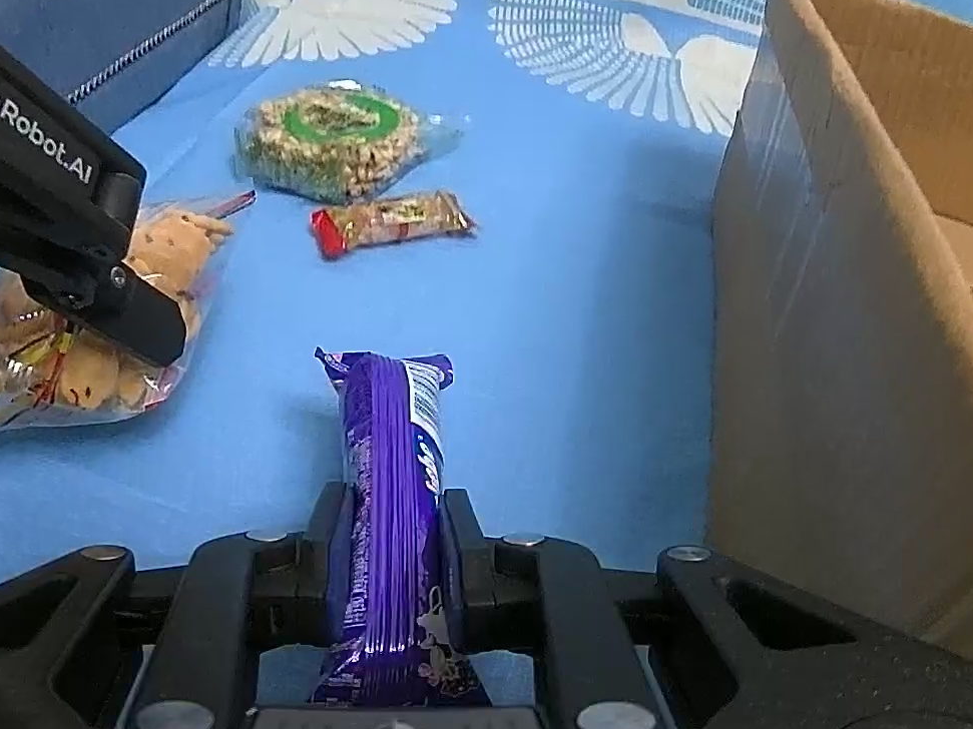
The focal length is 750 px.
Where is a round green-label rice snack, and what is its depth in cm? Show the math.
Position in the image: (330, 143)
Endpoints: (243, 163), (423, 122)
Apparent span = √((423 - 243)² + (163 - 122)²) = 185 px
Physical span ≈ 8.9 cm
Distance from the camera = focal length × physical span / apparent span = 750 × 8.9 / 185 = 36.1 cm
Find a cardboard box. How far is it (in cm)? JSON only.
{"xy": [892, 433], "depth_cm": 10.4}
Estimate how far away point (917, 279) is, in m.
0.104
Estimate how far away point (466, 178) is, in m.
0.368
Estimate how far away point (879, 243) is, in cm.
12.4
